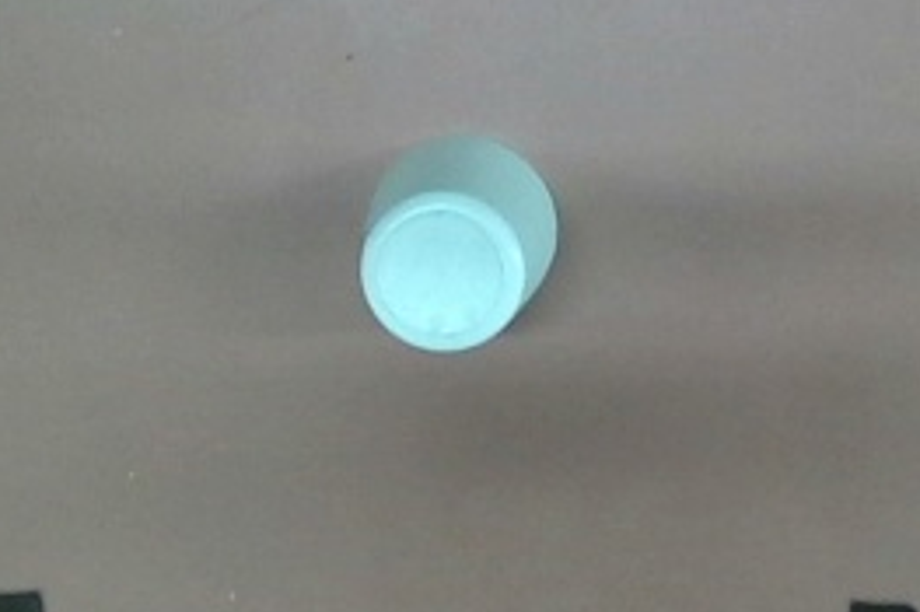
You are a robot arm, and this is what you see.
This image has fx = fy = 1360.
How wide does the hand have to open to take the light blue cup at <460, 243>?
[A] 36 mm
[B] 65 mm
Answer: B
